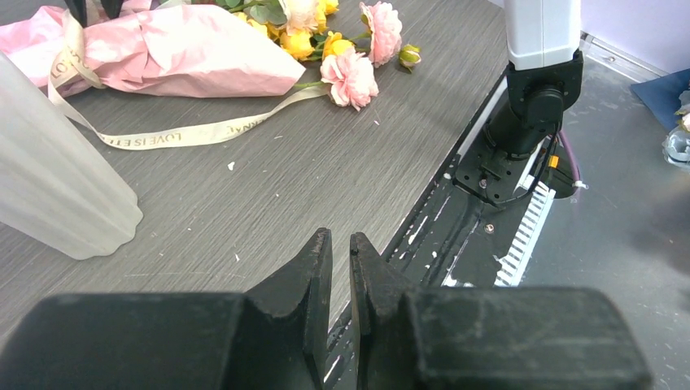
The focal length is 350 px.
| the cream ribbon near <214, 133> along-axis offset from the jaw tips (inches) | 9.1 |
| the cream ribbon near <214, 133> horizontal side vs hand | left |
